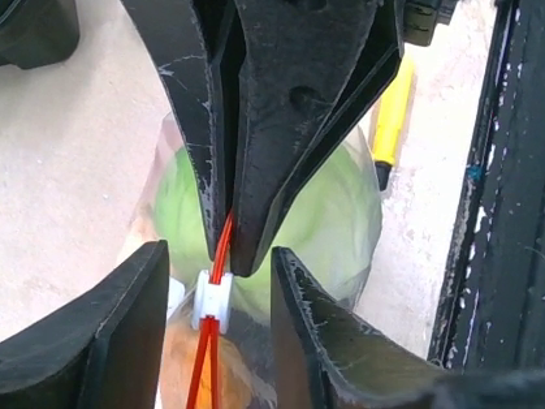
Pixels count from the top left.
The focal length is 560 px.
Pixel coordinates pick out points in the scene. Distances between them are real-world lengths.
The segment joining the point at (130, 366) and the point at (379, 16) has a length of 8.1cm.
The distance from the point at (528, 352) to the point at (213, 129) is 32.0cm.
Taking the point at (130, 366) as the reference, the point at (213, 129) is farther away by 3.0cm.
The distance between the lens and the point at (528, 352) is 37.2cm.
